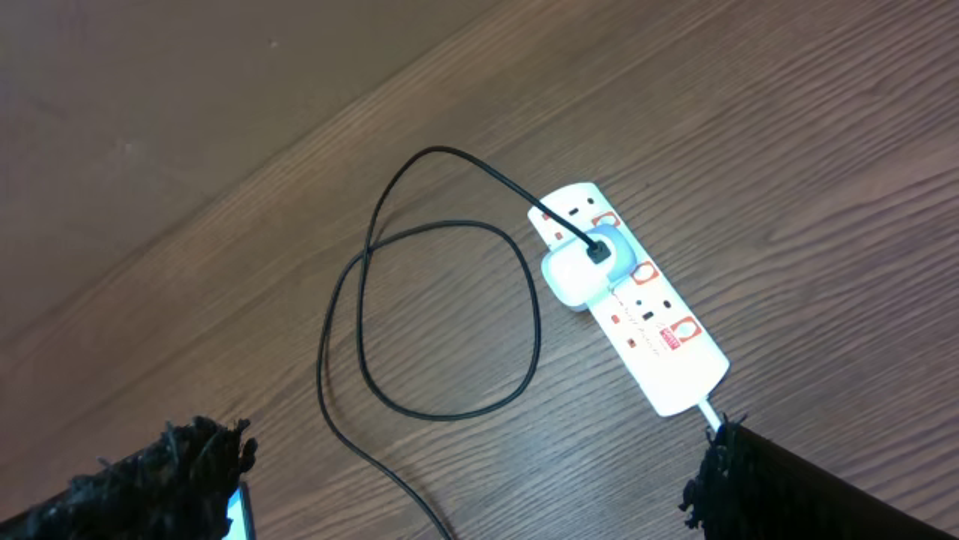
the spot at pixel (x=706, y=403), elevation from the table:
0.019 m
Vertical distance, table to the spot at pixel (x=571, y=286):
0.053 m
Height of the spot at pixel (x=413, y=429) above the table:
0.000 m
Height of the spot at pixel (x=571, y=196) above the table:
0.025 m
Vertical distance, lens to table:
0.422 m
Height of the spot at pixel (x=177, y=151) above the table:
0.079 m
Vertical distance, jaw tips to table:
0.326 m
